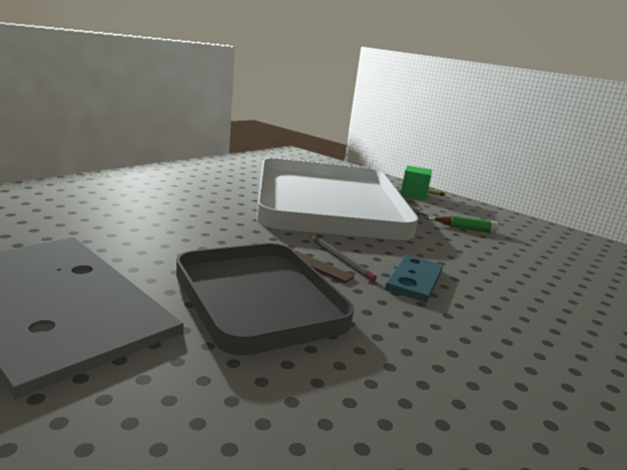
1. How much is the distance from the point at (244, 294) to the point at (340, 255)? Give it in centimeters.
Approx. 14.5 centimeters.
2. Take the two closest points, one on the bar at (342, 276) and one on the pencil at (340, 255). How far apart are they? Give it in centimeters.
Approx. 1.2 centimeters.
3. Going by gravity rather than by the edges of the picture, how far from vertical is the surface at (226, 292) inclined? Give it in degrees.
Approx. 90°.
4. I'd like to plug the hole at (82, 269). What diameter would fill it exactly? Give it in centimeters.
Approx. 1.8 centimeters.
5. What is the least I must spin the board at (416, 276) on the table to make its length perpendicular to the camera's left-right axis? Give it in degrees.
Approx. 21°.
